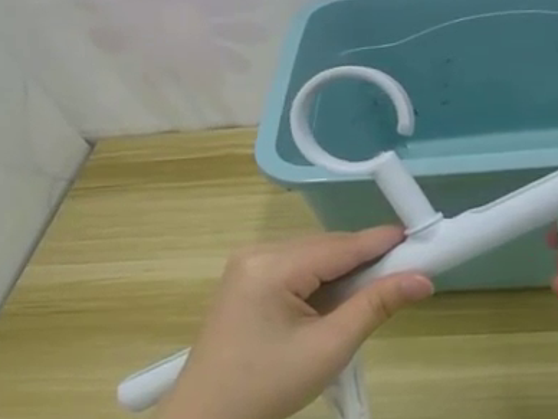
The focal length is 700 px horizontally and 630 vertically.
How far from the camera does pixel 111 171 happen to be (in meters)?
0.75

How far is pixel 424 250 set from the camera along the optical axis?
306 mm

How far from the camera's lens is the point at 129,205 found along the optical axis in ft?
2.29

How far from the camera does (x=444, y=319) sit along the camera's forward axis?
0.51m

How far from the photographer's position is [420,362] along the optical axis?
49.6 centimetres

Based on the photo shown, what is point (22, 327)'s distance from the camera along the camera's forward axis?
24.55 inches

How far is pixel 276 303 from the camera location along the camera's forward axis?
0.953ft

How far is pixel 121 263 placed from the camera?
2.112ft
